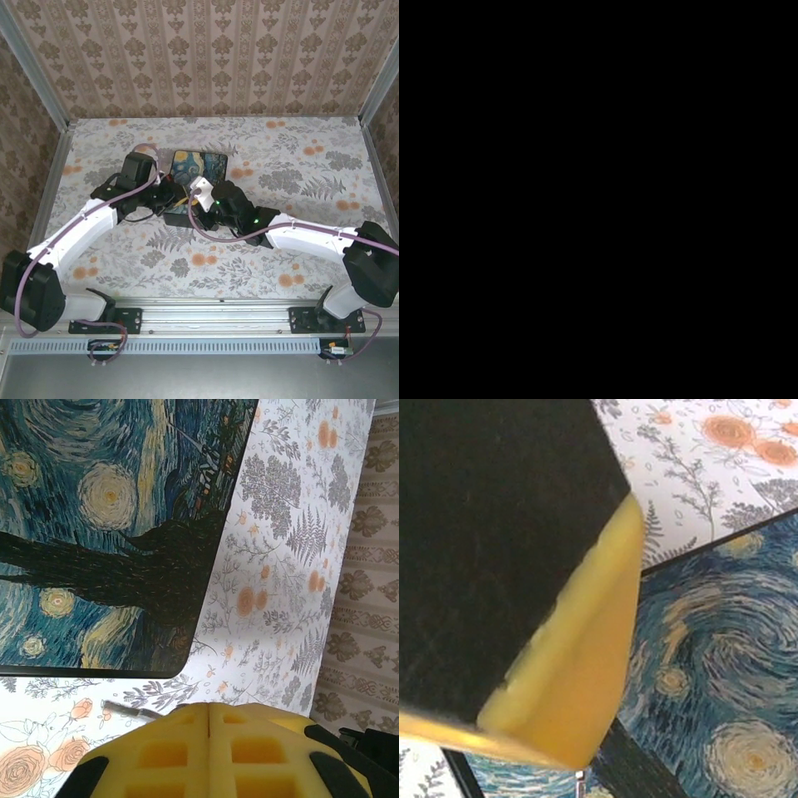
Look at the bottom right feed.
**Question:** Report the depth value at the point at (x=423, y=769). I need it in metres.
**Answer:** It's roughly 0.255 m from the lens.

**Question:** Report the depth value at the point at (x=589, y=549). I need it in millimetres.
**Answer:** Depth: 64 mm.

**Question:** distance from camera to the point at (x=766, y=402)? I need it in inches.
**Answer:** It's 19.0 in away.

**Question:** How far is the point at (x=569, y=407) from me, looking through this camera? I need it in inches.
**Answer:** Roughly 2.5 in from the viewpoint.

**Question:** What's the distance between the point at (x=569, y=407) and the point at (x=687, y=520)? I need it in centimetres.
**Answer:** My estimate is 32.5 cm.

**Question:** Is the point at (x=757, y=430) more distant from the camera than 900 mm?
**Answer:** nope

